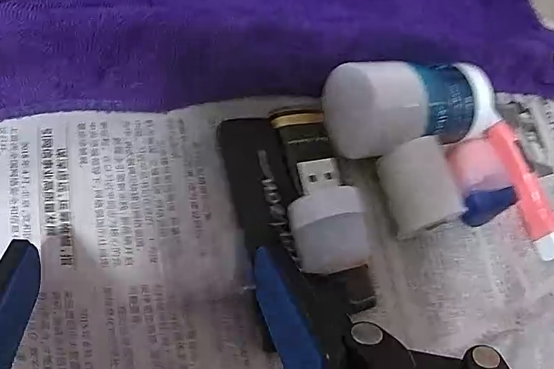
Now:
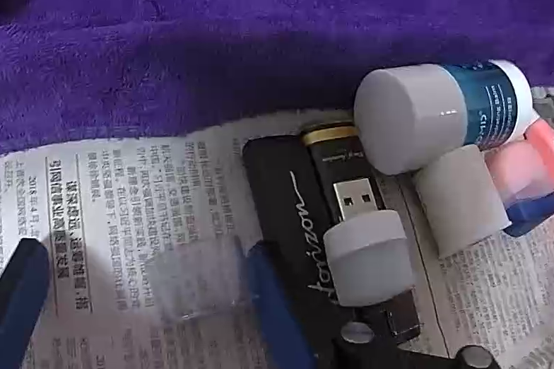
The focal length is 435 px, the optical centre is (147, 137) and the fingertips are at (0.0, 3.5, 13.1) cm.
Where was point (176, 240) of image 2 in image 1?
[155, 206]
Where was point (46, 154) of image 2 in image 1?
[38, 122]
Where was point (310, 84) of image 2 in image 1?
[283, 73]
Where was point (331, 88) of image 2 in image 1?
[302, 77]
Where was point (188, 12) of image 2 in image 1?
[174, 0]
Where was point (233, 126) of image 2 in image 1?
[211, 107]
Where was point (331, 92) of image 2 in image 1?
[301, 82]
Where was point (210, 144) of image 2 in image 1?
[189, 121]
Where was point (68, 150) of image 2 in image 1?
[60, 119]
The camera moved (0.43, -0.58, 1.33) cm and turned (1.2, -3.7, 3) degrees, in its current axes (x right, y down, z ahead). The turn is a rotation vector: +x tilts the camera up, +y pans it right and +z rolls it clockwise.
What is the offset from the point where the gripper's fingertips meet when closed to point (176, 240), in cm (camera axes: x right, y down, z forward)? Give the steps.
In image 1: (155, 206)
Lens distortion: small
Without the rotation = (155, 206) rotated by (-1.2, 3.7, -3) degrees = (187, 214)
Disparity in y = 214 - 240 = -26 px
Pixels from centre = 214 - 137 = 77 px
Depth = (focal length * move down - pixels from centre * move ahead) / disparity = (435 * (-0.58) - 77 * 1.33) / (-26) = (-252.3 - 102.41) / (-26) = -354.71 / (-26) = 13.6 cm
Right of the camera = (x - centre x) * depth / focal length = (176 - 147) * 13.6 / 435 = 0.9 cm
Down from the camera = (y - centre y) * depth / focal length = (240 - 137) * 13.6 / 435 = 3.2 cm
Offset = (right, down, depth) - fingertips = (0.9, 3.2, 13.6) - (0.0, 3.5, 13.1) = (0.9, -0.3, 0.5) cm
Between the fingers? maybe
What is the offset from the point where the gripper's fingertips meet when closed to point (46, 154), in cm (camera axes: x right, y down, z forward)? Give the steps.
In image 1: (38, 122)
Lens distortion: small
Without the rotation = (38, 122) rotated by (-1.2, 3.7, -3) degrees = (67, 136)
Disparity in x = 67 - 46 = 21 px
Pixels from centre = 67 - 147 = -80 px
Depth = (focal length * move right - pixels from centre * move ahead) / disparity = (435 * 0.43 - (-80) * 1.33) / 21 = (187.05 - (-106.4)) / 21 = 293.45 / 21 = 14.0 cm
Right of the camera = (x - centre x) * depth / focal length = (46 - 147) * 14.0 / 435 = -3.3 cm
Down from the camera = (y - centre y) * depth / focal length = (154 - 137) * 14.0 / 435 = 0.5 cm
Offset = (right, down, depth) - fingertips = (-3.3, 0.5, 14.0) - (0.0, 3.5, 13.1) = (-3.3, -3.0, 0.9) cm
Between the fingers? no
